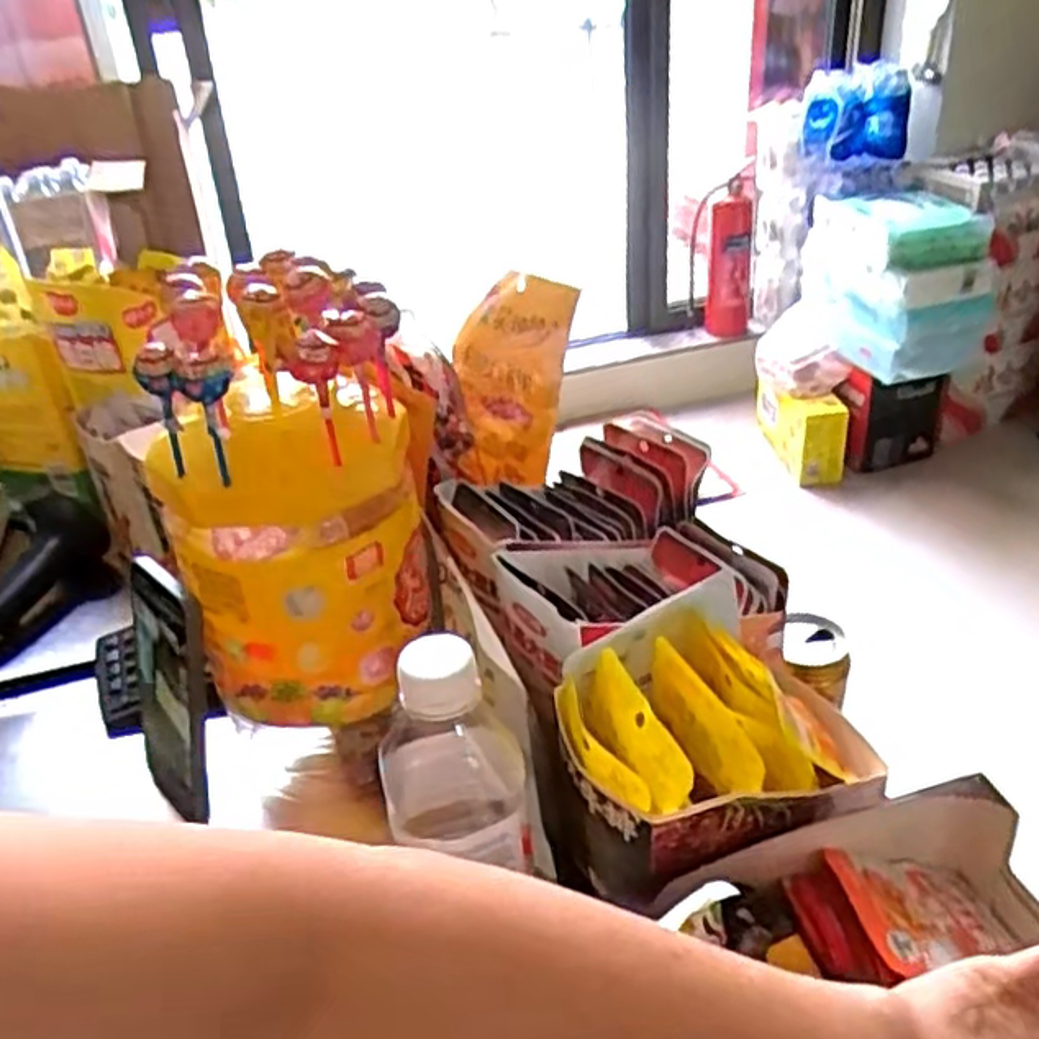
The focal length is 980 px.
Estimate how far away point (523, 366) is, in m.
0.712
